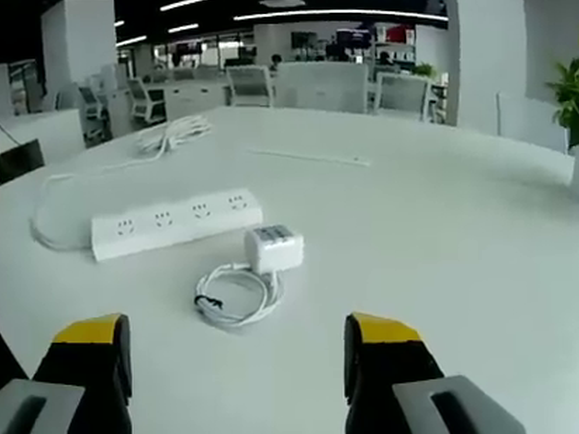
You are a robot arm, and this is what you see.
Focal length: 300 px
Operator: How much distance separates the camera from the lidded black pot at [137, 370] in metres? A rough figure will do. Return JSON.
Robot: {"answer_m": null}
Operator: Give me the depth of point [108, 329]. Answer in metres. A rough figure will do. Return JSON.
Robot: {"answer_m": 0.08}
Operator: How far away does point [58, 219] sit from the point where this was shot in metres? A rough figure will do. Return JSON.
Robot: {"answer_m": 0.35}
